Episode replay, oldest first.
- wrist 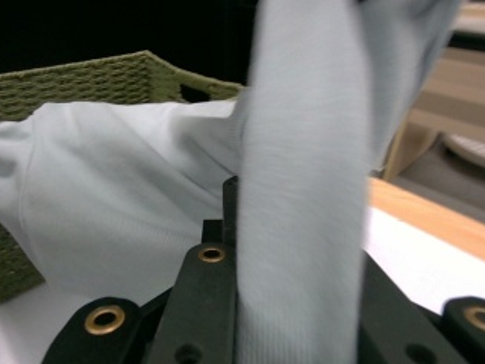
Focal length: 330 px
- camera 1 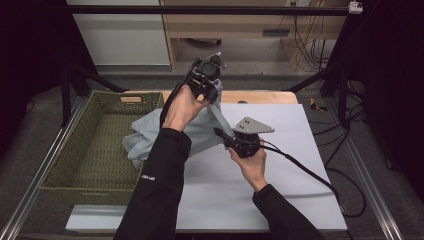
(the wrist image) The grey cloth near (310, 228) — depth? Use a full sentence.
Seen from the camera, the grey cloth near (310, 228) lies at a depth of 6.9 centimetres.

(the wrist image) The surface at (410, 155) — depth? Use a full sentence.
The estimated depth of the surface at (410, 155) from the camera is 163.7 centimetres.

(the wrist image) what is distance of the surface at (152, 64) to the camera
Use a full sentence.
Along the camera's viewing axis, the surface at (152, 64) is 51.7 centimetres out.

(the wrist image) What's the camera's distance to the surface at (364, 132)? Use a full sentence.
From where the picture was taken, the surface at (364, 132) is about 7.1 centimetres away.

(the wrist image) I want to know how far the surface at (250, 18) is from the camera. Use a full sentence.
The range from the camera to the surface at (250, 18) is 140.8 centimetres.

